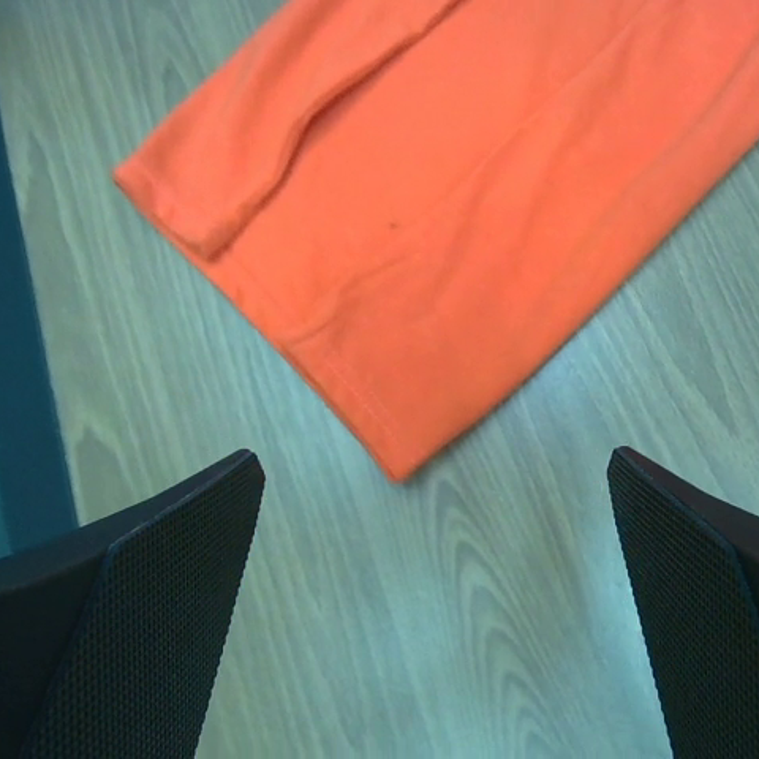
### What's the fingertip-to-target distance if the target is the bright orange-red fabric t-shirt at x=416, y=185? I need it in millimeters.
219 millimetres.

